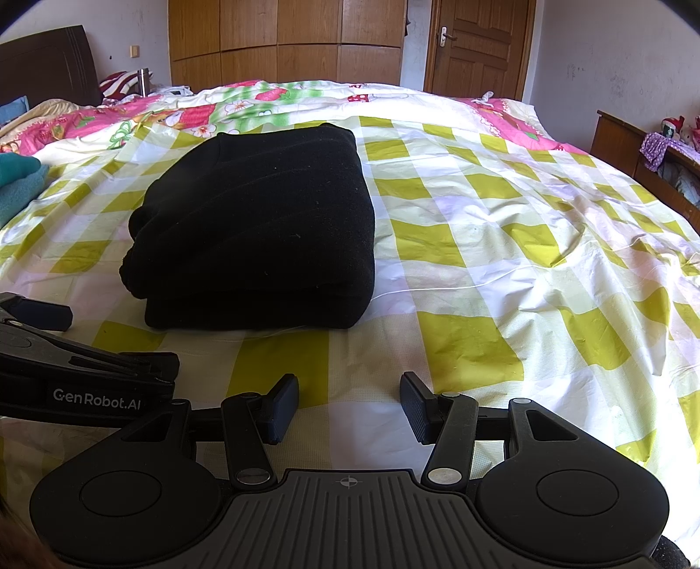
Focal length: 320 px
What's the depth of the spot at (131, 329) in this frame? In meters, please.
0.188
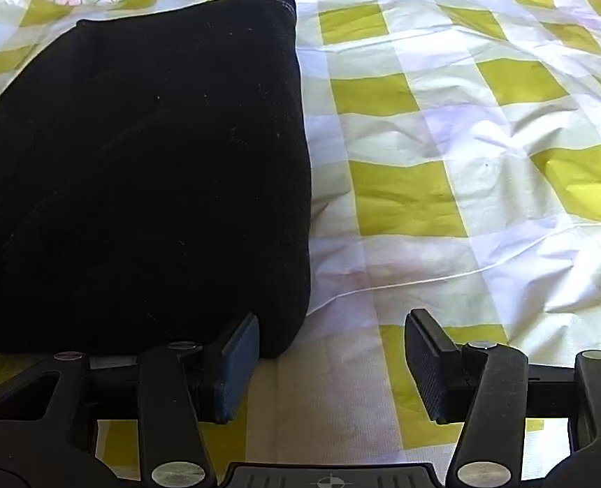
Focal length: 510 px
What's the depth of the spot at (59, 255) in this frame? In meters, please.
0.182
